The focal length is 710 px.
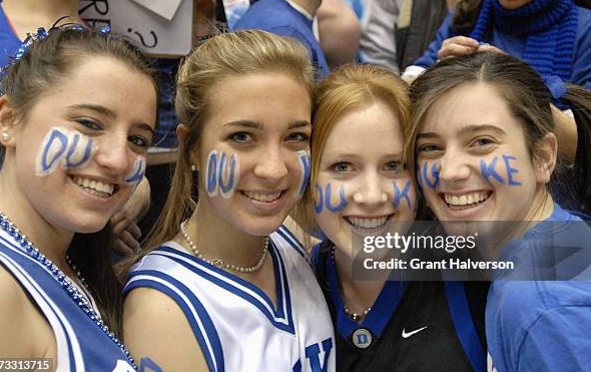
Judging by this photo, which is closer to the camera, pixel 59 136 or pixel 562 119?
pixel 59 136

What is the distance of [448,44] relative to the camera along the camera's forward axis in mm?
2177

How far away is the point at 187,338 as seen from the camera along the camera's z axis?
1633 millimetres

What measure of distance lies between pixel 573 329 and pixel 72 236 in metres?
1.16

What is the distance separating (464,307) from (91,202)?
3.26 ft

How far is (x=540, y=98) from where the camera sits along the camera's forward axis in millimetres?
1948

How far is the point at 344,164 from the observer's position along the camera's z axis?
1.94 meters

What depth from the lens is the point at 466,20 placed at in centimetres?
281

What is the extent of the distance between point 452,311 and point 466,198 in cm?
30

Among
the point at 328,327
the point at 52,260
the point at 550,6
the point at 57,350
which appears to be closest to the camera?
the point at 57,350

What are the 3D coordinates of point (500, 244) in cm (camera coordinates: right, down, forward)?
(54, 15, 187)

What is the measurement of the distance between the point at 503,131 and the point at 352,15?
175 cm

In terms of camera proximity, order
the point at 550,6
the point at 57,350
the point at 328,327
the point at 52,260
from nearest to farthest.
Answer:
the point at 57,350
the point at 52,260
the point at 328,327
the point at 550,6

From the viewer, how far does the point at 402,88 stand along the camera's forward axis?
203 centimetres

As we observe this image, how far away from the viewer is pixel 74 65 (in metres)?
1.59

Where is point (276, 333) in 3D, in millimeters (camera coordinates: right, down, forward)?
(-47, 377, 1812)

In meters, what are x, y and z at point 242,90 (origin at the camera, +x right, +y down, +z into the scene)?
(-0.13, -0.24, 1.81)

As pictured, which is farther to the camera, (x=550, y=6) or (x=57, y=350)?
(x=550, y=6)

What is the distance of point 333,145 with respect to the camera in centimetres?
193

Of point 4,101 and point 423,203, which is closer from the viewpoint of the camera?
point 4,101

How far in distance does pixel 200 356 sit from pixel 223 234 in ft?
1.24

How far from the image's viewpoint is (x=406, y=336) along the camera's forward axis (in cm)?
189

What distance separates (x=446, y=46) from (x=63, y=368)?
4.75 feet
